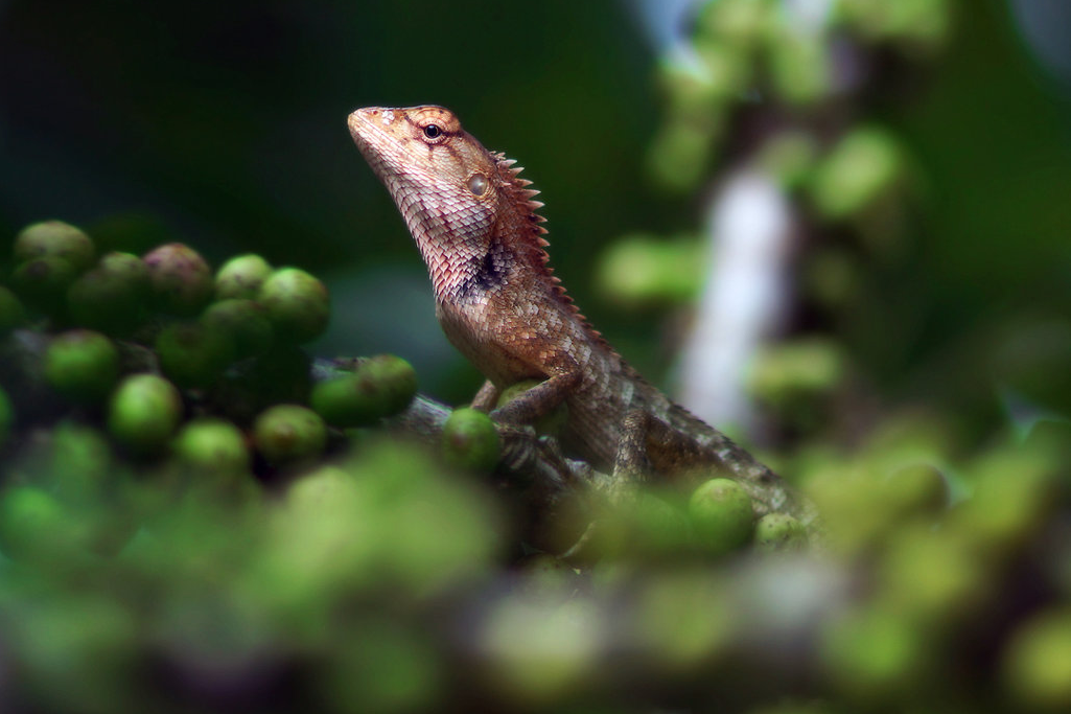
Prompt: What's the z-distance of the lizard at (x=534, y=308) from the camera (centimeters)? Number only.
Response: 25

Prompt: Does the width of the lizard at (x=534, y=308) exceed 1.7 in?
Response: no

